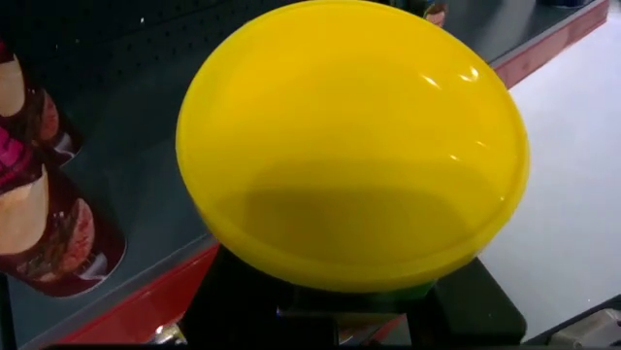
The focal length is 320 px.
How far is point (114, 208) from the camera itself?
0.274 m

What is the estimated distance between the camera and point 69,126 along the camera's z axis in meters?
0.317

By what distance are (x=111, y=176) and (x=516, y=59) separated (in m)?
0.485

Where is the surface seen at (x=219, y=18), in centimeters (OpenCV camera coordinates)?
(-13.2, -23.4, 45.2)

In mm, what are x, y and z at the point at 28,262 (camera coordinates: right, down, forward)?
(-165, 47, 184)

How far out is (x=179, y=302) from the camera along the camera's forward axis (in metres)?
0.239

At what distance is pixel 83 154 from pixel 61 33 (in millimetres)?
151

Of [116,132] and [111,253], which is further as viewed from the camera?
[116,132]

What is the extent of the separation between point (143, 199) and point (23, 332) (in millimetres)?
117

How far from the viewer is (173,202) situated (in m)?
0.274

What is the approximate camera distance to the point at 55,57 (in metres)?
0.361

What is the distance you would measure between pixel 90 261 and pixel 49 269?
0.023 meters

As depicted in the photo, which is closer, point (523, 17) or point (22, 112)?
point (22, 112)

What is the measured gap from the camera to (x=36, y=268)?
19.0 centimetres

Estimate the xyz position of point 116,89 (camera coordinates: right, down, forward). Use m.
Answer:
(-0.249, -0.118, 0.402)

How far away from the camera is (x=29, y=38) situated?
1.118 feet

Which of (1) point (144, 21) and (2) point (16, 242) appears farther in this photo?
(1) point (144, 21)

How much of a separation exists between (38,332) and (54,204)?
0.318 feet

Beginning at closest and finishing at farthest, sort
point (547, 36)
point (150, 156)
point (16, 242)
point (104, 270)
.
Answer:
1. point (16, 242)
2. point (104, 270)
3. point (150, 156)
4. point (547, 36)

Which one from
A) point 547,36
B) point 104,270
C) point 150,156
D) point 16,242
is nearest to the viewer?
point 16,242

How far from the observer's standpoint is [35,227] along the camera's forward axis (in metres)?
0.176

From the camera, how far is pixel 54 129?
295 millimetres

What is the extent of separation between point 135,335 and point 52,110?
0.731 ft
